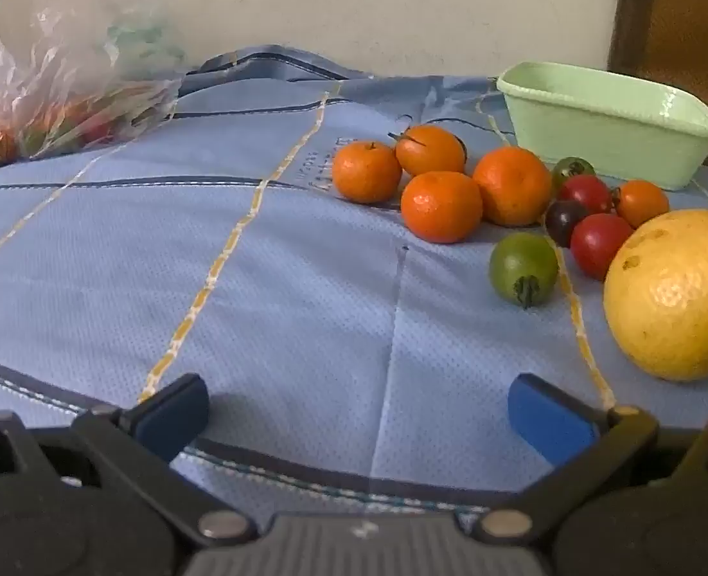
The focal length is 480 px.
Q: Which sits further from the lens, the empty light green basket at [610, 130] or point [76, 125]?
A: point [76, 125]
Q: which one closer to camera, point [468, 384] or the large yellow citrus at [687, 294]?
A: the large yellow citrus at [687, 294]
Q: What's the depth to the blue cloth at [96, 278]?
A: 20.2 centimetres
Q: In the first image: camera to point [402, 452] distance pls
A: 13.5 centimetres
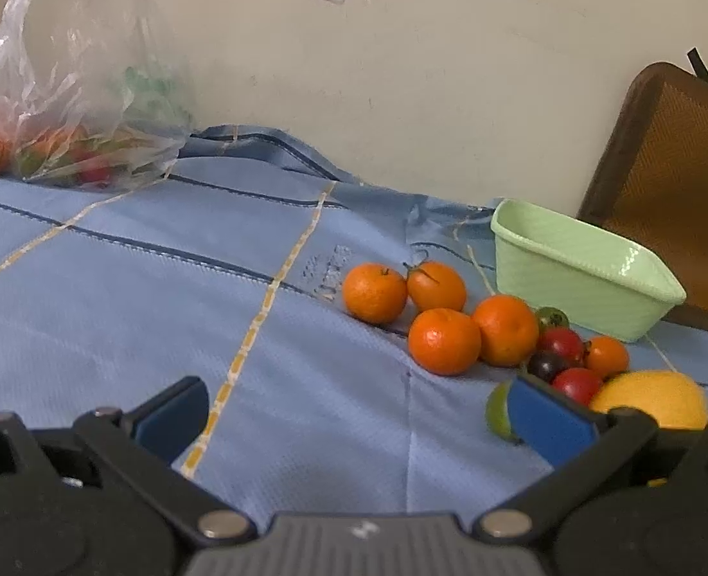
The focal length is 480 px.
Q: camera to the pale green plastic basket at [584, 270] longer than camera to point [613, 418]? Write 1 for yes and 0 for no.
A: 1
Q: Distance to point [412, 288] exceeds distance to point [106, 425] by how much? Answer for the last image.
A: 18.6 centimetres
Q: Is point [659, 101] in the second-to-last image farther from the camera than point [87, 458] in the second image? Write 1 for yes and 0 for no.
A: 1
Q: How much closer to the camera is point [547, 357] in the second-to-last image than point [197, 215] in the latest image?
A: 18.7 centimetres
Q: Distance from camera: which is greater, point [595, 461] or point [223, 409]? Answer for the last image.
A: point [223, 409]
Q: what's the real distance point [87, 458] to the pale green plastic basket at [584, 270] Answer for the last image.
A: 32.2 centimetres
